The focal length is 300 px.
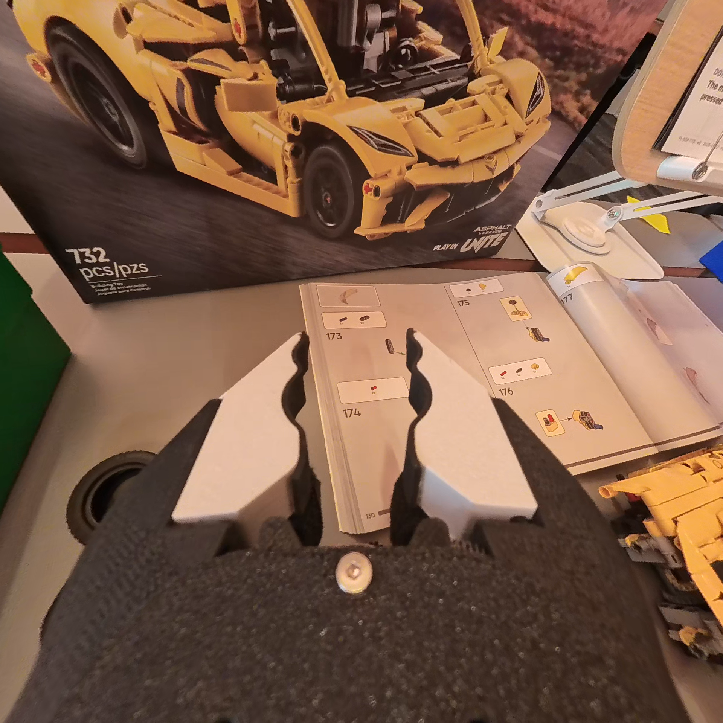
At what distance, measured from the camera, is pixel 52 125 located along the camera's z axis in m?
0.132

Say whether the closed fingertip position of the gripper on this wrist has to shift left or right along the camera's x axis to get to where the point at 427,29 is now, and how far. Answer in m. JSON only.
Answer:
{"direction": "right", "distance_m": 0.034}

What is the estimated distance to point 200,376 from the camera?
0.662ft

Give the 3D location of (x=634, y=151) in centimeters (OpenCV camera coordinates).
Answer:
(21.8, -16.7, 24.2)

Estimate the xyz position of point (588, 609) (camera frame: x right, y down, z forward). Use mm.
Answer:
(36, 40, 49)

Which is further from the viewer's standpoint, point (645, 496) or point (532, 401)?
point (532, 401)

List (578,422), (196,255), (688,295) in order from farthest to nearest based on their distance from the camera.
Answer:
(688,295) > (578,422) > (196,255)

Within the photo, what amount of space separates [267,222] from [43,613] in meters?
0.231

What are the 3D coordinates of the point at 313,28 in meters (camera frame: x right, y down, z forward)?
(-0.022, -0.153, 0.139)

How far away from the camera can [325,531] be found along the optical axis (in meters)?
0.173

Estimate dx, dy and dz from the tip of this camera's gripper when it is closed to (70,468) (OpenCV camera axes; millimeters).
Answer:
(-154, 71, 8)

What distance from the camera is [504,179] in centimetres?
25.9

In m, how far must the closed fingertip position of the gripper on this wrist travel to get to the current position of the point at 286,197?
0.114

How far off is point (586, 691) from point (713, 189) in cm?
42.4

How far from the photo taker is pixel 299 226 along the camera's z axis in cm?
21.9

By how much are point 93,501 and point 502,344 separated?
0.294 m

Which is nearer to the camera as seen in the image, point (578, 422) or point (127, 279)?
point (127, 279)

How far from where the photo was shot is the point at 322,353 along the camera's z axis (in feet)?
0.752

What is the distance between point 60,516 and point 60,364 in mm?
85

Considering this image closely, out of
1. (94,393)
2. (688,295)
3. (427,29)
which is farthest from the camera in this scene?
(688,295)

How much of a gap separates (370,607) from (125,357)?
21.9 centimetres

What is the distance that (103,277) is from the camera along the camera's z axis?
0.194 meters

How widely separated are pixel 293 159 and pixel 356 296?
0.113m

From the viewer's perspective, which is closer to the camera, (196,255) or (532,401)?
(196,255)

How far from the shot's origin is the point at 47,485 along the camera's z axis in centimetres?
15.4

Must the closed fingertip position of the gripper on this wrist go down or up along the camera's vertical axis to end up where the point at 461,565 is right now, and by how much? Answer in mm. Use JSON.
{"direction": "down", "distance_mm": 48}

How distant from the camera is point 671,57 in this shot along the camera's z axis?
0.208 metres
